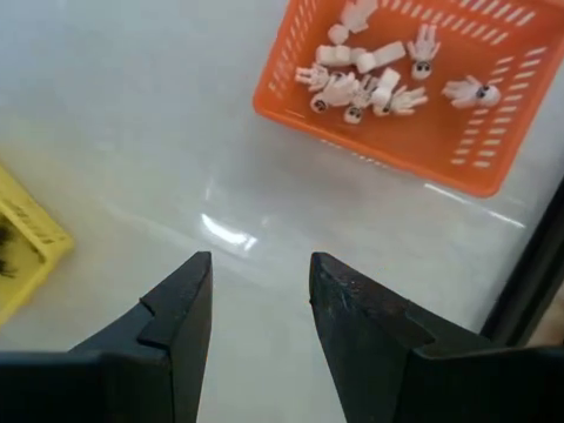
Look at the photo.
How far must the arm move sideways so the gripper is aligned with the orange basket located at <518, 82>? 0.160 m right
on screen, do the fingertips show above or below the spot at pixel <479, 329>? above
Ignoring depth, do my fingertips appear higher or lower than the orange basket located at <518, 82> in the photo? lower
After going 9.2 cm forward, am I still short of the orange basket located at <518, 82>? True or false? true
